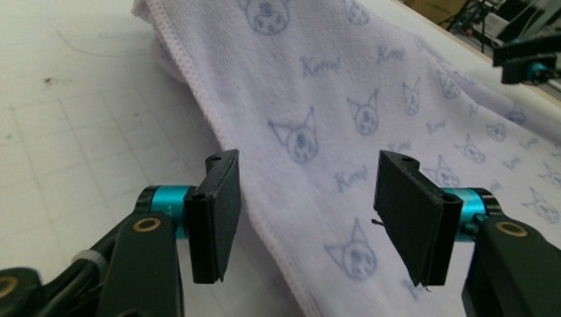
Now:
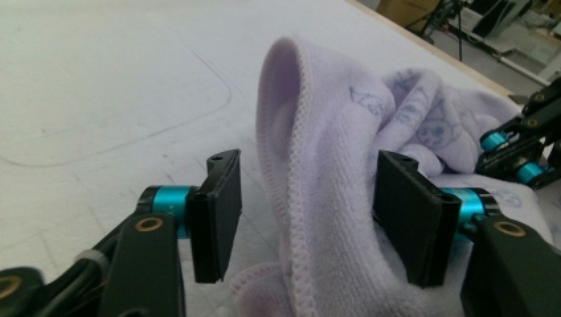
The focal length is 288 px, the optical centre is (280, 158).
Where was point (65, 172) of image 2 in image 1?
[115, 59]
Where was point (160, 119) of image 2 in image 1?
hidden
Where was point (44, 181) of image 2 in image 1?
[100, 61]
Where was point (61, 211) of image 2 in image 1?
[113, 81]
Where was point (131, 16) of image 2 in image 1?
out of view
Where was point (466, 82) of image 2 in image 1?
[466, 55]
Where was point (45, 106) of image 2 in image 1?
[100, 17]
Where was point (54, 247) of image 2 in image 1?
[108, 100]
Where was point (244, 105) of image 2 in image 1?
hidden
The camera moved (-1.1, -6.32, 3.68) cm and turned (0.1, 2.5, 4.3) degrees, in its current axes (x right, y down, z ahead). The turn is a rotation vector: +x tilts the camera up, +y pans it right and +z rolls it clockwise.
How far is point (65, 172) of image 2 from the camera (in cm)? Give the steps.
In image 1: (115, 59)
Lens distortion: small
With the camera's turn undone = (115, 59) rotated by (-0.1, -2.5, -4.3) degrees = (91, 70)
Parallax in y = 70 - 172 = -102 px
Pixels from centre = 70 - 158 = -88 px
Depth = (focal length * move down - pixels from centre * move ahead) / parallax = (288 * (-6.32) - (-88) * 3.68) / (-102) = (-1820.16 - (-323.84)) / (-102) = -1496.32 / (-102) = 14.7 cm
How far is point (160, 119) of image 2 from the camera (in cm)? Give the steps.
In image 1: hidden, so can't triangulate
Depth by eye ≈ 18.5 cm
